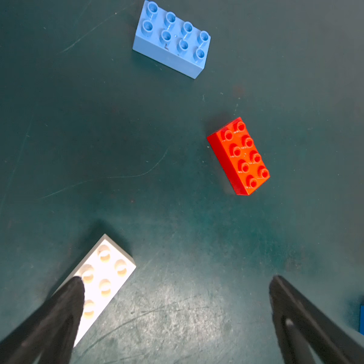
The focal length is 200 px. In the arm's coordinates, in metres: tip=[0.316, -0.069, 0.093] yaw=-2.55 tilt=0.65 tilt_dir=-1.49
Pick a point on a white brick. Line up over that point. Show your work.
White brick: at (108, 270)
Going straight down, the gripper lands at: (143, 250)
Offset right in the image ≈ -0.028 m
Offset up in the image ≈ -0.006 m
Image right, in the arm's axes = (cos(yaw), sin(yaw)) = (cos(-2.55), sin(-2.55)) = (-0.830, -0.558)
Image up, in the arm's axes = (-sin(yaw), cos(yaw)) = (0.558, -0.830)
Move = offset right * image right + offset up * image up = -0.028 * (-0.830, -0.558) + (-0.006) * (0.558, -0.830) = (0.020, 0.021) m
Goal = tip + move = (0.316, -0.069) + (0.020, 0.021) = (0.336, -0.048) m
Distance to move = sqrt(0.020^2 + 0.021^2) = 0.029 m
Lined up to begin with (within 0.02 m)? 0.029 >= 0.02, so no
